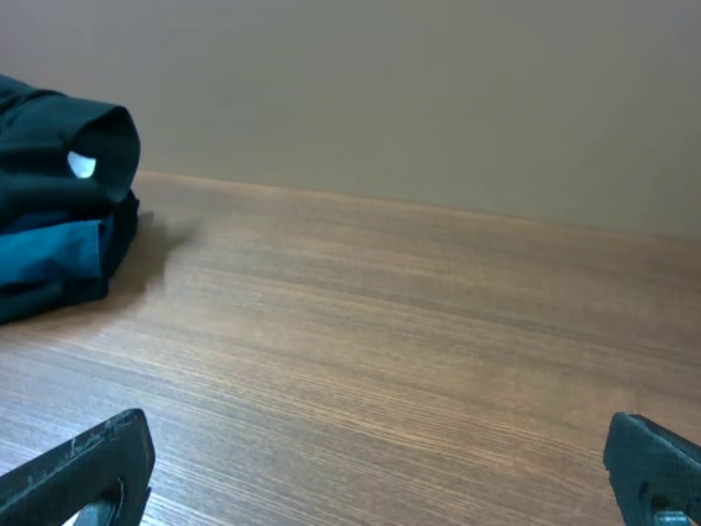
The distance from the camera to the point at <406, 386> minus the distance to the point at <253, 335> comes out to -2.4in.
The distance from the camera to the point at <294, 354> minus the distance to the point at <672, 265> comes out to -3.5in.
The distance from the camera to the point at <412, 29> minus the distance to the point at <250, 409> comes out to 7.5in.
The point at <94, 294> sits 18.4in from the camera.
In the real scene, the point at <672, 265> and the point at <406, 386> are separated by 13.4in, point to point.
